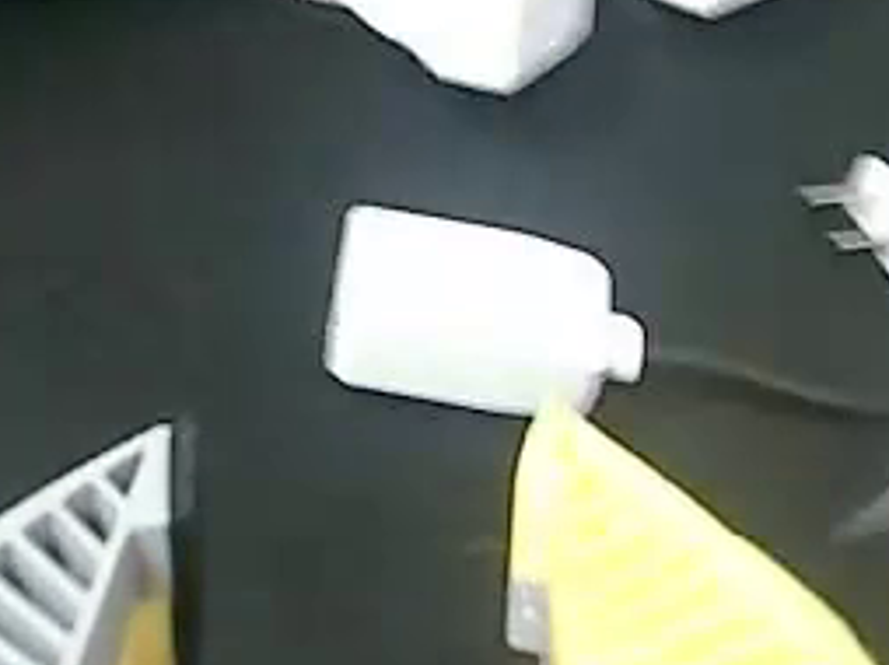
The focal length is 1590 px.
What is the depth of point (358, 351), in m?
0.294
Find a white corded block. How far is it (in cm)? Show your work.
Pixel: (453, 313)
Edges: (335, 291), (642, 345)
Apparent span = sqrt((642 - 335)**2 + (345 - 291)**2) = 312 px
Physical span ~ 5.9 cm
Distance from the camera = focal length * physical span / apparent span = 1590 * 5.9 / 312 = 30.1 cm
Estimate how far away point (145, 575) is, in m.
0.110
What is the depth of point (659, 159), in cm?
34.3
